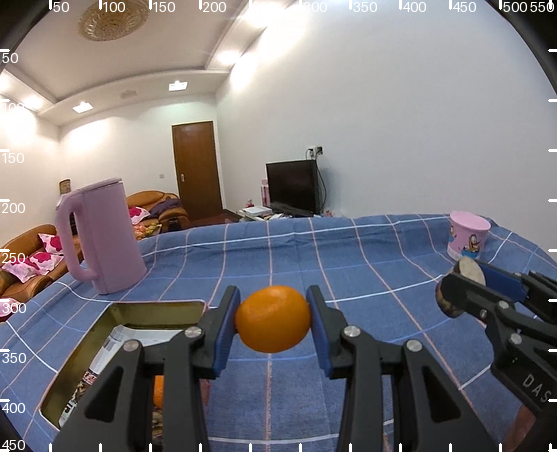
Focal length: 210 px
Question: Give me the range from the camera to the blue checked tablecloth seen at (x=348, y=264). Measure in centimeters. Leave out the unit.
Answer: 36.3

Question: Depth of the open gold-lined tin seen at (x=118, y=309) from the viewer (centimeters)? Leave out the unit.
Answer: 22.0

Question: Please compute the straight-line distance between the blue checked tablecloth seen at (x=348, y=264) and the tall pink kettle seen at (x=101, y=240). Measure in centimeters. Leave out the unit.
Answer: 45.9

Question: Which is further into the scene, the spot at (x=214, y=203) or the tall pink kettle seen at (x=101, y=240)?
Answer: spot at (x=214, y=203)

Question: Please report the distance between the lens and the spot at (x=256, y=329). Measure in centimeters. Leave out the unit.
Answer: 9.2

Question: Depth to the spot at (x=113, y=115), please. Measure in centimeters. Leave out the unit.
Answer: 280.7

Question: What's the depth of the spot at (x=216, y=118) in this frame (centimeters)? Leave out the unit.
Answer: 390.9

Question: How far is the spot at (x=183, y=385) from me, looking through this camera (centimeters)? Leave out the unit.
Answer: 4.9

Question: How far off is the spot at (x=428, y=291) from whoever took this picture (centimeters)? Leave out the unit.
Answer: 24.7

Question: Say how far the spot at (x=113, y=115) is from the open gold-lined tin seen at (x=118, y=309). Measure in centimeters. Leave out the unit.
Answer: 466.8

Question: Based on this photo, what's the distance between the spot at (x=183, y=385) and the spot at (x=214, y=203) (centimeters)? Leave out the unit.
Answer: 456.1

